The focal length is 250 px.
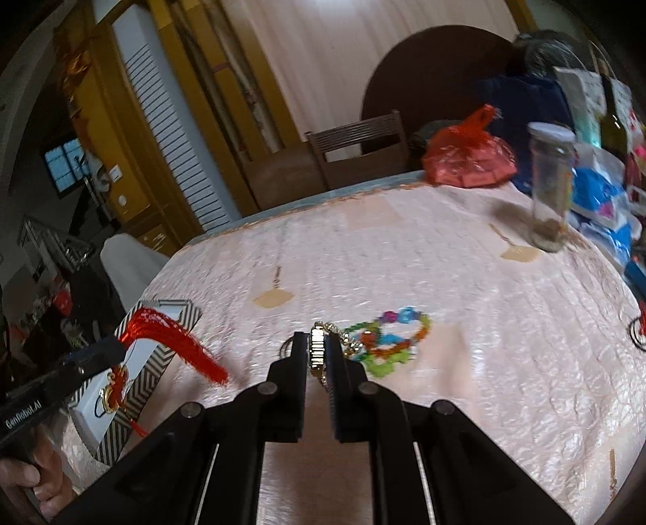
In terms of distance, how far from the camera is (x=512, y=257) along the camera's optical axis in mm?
259

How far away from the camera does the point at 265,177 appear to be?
1.072 m

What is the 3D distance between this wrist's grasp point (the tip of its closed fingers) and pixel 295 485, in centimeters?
14.8

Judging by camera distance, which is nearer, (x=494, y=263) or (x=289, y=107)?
(x=494, y=263)

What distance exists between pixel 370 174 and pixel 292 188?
1.164 ft

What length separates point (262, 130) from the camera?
3.384 feet

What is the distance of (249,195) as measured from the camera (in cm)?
117.7

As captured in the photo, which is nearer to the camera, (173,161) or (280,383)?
(280,383)

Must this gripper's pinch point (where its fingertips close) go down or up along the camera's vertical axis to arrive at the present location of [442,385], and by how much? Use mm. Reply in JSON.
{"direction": "down", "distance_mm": 62}

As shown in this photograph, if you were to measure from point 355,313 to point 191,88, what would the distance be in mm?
1250

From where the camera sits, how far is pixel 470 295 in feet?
0.816

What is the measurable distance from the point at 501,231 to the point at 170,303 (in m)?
0.607

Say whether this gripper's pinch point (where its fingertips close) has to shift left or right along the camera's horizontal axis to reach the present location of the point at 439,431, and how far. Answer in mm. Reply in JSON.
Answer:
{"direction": "right", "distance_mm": 37}

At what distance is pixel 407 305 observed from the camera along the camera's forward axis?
10.88 inches

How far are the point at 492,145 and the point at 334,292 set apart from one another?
0.441 metres

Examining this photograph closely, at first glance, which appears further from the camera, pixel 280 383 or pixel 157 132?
pixel 157 132

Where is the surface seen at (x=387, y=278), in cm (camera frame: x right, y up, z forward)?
(10.3, -0.3, 32.6)

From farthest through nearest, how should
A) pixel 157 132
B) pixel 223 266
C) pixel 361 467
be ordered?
pixel 157 132
pixel 223 266
pixel 361 467

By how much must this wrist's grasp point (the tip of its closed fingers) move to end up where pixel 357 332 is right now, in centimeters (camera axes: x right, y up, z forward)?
(5.0, -2.7, 14.4)

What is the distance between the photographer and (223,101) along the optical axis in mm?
921

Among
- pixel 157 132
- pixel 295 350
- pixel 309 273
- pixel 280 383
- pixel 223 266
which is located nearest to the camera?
pixel 280 383

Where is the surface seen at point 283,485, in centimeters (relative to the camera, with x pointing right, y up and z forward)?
(-2.5, -18.4, 15.9)

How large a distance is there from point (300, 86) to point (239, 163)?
49.6 centimetres

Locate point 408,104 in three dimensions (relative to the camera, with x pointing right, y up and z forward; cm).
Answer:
(42.5, 75.6, 83.6)

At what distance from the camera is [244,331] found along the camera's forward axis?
34.0cm

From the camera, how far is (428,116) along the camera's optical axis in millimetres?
819

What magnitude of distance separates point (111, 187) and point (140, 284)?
709 mm
